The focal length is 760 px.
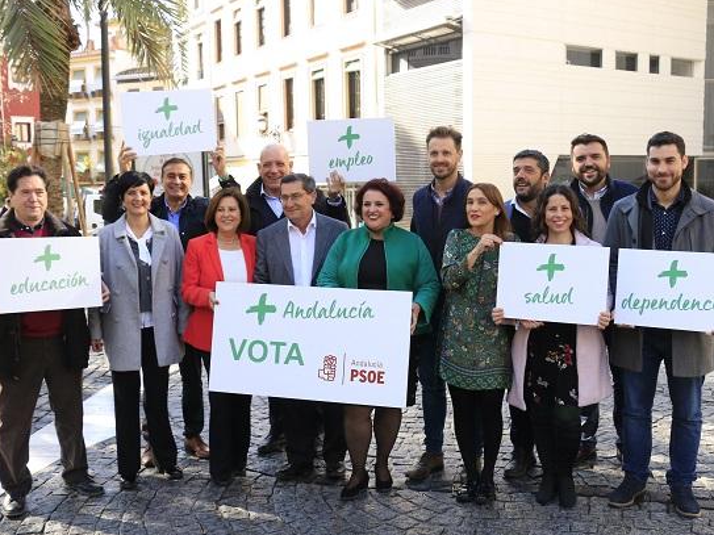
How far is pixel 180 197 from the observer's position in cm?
548

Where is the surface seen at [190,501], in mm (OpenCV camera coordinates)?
(-1047, 1469, 4761)

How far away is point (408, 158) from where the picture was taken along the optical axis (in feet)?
75.3

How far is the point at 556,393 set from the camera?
4.38 meters

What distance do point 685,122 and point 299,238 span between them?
2247 centimetres

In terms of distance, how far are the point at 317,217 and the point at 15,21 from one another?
13.4ft

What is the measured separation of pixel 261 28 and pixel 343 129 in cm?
2562

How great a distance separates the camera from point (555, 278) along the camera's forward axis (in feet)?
13.9

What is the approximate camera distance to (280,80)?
28644 mm

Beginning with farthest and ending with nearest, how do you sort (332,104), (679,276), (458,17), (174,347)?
1. (332,104)
2. (458,17)
3. (174,347)
4. (679,276)

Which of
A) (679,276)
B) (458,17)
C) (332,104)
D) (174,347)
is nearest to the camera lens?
(679,276)

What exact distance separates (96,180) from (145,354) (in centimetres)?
7133

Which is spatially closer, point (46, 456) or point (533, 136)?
point (46, 456)

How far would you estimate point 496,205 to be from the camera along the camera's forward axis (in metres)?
4.37

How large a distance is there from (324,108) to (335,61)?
1.71m

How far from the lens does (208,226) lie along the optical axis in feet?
16.4

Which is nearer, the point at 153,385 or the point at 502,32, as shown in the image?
the point at 153,385

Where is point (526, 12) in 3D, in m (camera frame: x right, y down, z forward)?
(4.68, -7.04, 20.78)

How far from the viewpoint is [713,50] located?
26.4m

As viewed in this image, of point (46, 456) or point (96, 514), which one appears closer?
point (96, 514)

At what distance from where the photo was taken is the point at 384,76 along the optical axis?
23.4m

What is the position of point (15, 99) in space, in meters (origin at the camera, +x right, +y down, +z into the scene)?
(-10.87, -5.36, 24.34)

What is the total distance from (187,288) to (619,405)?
3.02 meters
